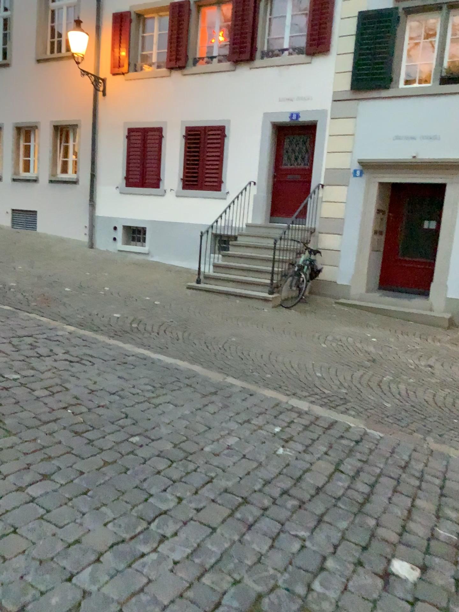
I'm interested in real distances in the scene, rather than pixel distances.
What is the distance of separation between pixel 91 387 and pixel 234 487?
1.64 metres

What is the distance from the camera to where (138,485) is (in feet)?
8.47

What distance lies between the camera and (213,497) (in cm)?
258

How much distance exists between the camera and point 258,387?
4.62 metres

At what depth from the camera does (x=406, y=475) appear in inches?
129

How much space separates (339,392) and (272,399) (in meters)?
0.83

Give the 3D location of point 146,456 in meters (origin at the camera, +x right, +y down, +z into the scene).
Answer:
(-0.47, 0.90, 2.91)

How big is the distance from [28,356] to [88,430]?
1547 mm

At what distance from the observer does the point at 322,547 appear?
2.29m

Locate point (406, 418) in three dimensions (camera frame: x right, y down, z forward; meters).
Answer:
(1.56, 1.04, 4.45)

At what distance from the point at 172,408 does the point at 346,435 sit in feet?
4.35

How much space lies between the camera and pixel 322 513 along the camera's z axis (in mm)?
2588

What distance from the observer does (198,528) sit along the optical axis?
2283 mm

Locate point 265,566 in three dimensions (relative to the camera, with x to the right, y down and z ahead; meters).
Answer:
(0.15, 1.10, 2.08)

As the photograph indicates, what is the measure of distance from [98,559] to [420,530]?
1.63 meters

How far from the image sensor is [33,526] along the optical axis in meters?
2.12

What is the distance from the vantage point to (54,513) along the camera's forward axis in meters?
2.23
